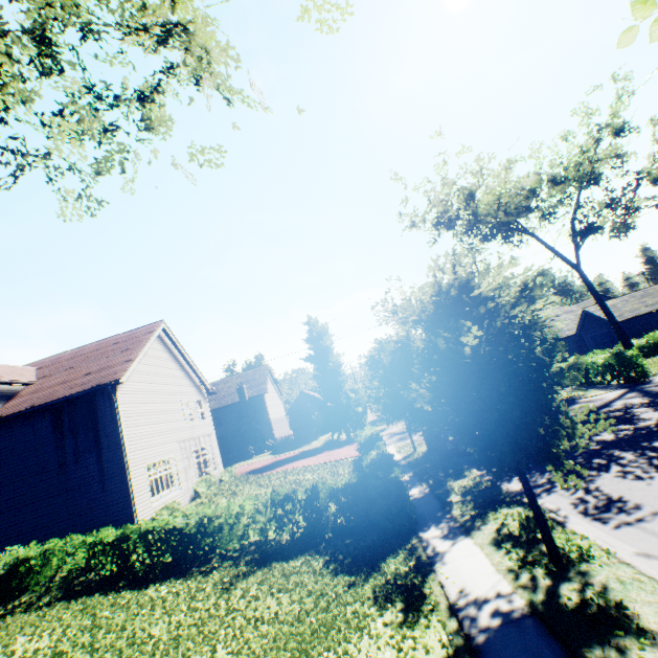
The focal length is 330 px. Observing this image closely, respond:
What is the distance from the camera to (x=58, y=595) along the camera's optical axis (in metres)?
10.3

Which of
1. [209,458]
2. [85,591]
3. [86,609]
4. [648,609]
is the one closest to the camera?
[648,609]

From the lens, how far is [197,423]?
2311 cm

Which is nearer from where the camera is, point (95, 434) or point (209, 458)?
point (95, 434)

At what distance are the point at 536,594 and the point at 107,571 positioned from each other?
1239 centimetres

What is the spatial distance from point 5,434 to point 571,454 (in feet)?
80.6

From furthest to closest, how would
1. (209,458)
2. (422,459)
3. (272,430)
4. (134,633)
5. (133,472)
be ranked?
(272,430), (209,458), (422,459), (133,472), (134,633)

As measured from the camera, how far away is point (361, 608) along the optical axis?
666 centimetres

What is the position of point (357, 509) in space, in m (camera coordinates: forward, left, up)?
(10.65, -0.90, -5.80)

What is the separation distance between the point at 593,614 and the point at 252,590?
7.10 m

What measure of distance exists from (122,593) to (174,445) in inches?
415

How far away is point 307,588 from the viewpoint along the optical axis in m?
7.91

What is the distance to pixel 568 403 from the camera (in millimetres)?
20259

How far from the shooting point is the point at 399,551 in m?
8.63

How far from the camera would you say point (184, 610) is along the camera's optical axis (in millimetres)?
7912

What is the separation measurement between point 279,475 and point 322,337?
17.6 meters

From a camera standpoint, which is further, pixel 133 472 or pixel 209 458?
pixel 209 458

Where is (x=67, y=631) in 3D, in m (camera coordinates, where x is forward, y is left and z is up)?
(8.15, 6.42, -7.43)

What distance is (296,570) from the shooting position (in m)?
8.80

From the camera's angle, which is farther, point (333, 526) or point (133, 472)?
point (133, 472)

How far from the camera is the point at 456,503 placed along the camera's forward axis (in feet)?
34.8

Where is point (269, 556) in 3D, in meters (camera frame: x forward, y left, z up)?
(10.10, 1.81, -6.91)

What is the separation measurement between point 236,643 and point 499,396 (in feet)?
22.3
